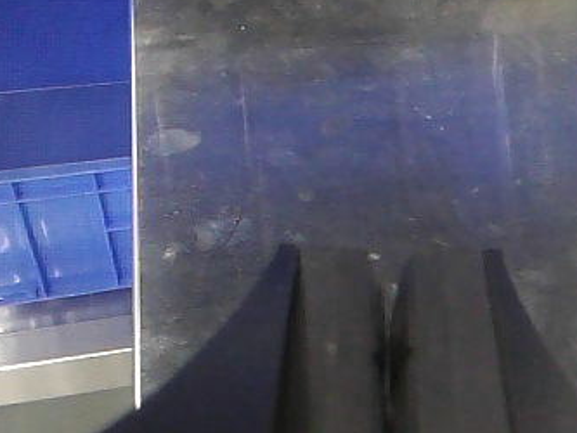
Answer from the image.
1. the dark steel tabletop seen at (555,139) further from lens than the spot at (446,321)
Yes
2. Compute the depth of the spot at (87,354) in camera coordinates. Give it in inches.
31.8
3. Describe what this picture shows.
Dark gripper fingers reach over a scuffed, dark, shiny surface with no objects on it, with part of a blue plastic container visible at the left.
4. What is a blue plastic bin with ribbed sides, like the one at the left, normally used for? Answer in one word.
Storage
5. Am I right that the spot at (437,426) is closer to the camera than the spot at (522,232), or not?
Yes
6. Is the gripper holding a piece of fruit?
No, it isn't.
